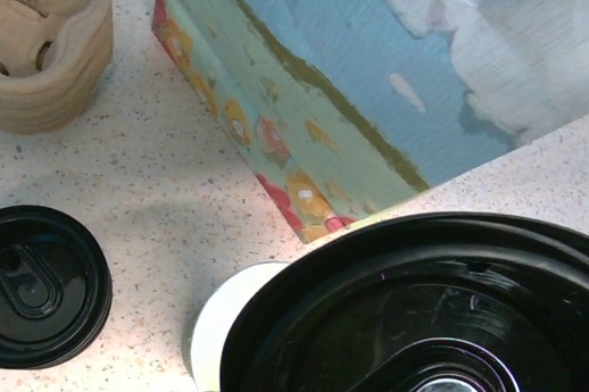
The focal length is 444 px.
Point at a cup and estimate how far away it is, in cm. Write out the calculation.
Location: (215, 329)
Edge pixels: (193, 379), (257, 264)
Size in the image = √((257 - 193)² + (379 - 264)²) = 132 px
Actual size ≈ 6.3 cm
Depth = focal length × actual size / size in the image = 444 × 6.3 / 132 = 21.2 cm
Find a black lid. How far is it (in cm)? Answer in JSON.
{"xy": [380, 347], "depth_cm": 10.1}
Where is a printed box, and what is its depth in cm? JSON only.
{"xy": [323, 109], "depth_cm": 23.0}
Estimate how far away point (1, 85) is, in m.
0.219
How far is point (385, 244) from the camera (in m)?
0.082
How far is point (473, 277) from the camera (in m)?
0.092
